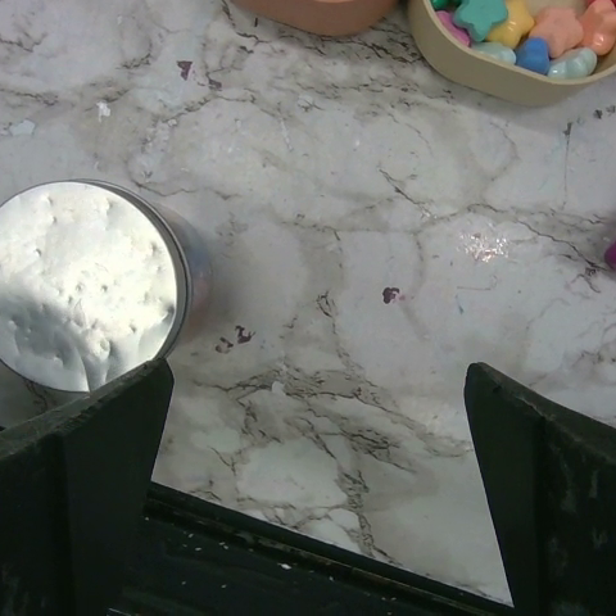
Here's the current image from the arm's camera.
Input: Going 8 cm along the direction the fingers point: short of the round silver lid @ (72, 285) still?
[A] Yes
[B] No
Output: [B] No
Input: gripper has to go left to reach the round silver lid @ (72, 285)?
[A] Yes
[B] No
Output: [A] Yes
